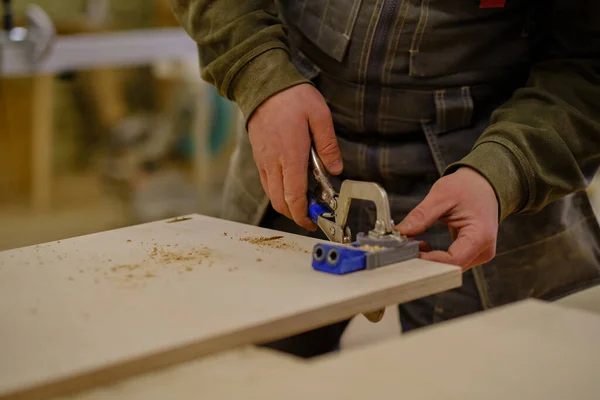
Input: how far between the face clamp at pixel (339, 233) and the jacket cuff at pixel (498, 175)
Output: About 0.19 m.
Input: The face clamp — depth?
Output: About 1.44 m.
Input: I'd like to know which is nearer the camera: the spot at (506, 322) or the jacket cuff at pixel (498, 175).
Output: The spot at (506, 322).
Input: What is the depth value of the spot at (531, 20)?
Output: About 1.62 m.
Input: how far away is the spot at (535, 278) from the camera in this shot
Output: About 1.65 m.
